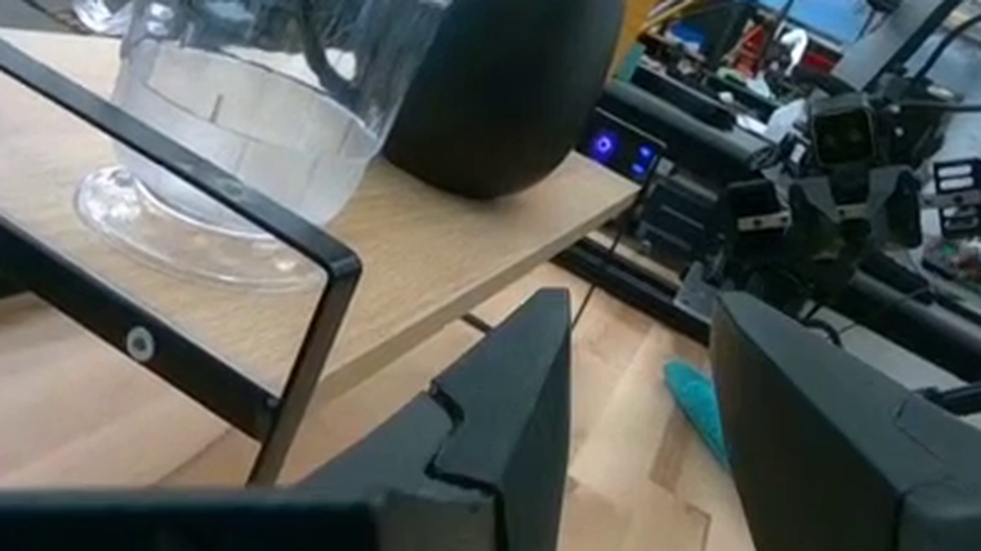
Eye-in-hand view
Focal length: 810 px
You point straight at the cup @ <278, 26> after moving 8.2 cm to the left and 2.4 cm up.
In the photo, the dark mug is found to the left of the gripper.
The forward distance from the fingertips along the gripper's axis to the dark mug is 21.6 cm.
